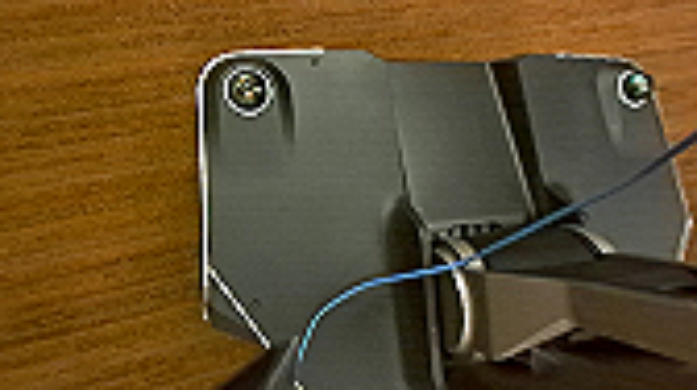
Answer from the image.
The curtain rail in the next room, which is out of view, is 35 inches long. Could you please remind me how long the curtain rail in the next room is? 35 inches
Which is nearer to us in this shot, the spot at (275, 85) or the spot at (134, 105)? That would be the spot at (275, 85).
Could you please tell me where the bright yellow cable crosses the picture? The cable that crosses the picture is actually blue, not yellow.
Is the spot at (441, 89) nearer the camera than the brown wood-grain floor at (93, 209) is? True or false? true
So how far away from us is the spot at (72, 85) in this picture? Approximately 65.1 centimetres.
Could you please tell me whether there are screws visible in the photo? Yes, round screw heads can be seen near the upper corners of the dark plate.
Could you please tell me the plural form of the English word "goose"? Geese
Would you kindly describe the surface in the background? The background is a brown surface with a wood-grain pattern.
